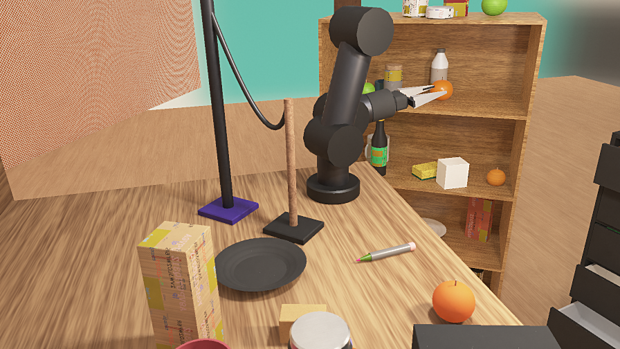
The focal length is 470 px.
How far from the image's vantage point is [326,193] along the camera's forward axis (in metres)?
1.064

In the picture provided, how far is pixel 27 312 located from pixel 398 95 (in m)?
0.890

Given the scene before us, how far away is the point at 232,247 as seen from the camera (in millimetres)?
883

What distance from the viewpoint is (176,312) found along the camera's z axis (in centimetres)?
59.7

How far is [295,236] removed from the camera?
36.33 inches

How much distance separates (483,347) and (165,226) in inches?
16.81

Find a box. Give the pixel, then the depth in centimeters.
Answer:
(180, 284), 57.6 centimeters

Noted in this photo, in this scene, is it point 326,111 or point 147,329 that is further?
point 326,111

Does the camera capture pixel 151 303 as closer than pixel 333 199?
Yes

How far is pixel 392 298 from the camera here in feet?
2.511

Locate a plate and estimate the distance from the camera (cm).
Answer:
[259,264], 85.7 cm

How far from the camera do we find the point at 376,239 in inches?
36.70

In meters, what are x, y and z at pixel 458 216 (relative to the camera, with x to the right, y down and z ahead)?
(0.631, 0.178, 1.977)

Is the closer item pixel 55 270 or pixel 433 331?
pixel 433 331

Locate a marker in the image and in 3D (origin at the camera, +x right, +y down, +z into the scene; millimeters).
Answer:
(388, 252), at (146, 145, 867)

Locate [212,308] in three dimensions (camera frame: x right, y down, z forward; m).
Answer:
(-0.134, 0.184, 0.639)

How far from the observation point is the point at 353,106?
1030mm

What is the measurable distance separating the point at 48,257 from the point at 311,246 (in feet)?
1.672

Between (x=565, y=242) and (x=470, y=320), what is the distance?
1.992m

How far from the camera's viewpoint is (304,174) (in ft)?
4.086
